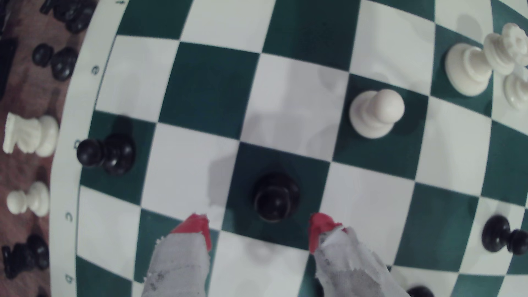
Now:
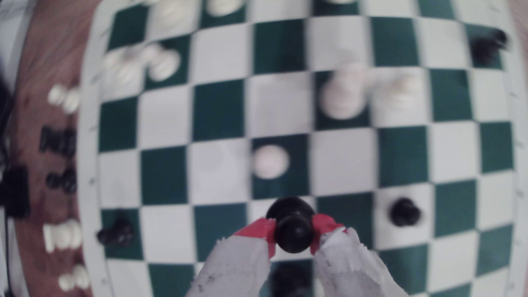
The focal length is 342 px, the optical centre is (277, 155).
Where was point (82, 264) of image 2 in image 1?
[45, 183]
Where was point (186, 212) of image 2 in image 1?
[227, 150]
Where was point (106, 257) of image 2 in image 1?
[81, 184]
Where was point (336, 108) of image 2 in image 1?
[475, 79]
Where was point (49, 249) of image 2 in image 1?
[7, 148]
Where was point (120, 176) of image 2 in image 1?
[141, 71]
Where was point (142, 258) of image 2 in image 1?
[136, 202]
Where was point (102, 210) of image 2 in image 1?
[96, 113]
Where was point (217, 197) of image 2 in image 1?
[284, 141]
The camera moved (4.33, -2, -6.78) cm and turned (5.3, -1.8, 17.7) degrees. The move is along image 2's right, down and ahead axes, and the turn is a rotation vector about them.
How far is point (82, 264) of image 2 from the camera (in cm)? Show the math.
Same point in image 1: (45, 183)
Lens distortion: too large to triangulate
Depth by eye ≈ 21.0 cm
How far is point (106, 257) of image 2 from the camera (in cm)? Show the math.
Same point in image 1: (81, 184)
Lens distortion: too large to triangulate
Depth by eye ≈ 20.7 cm
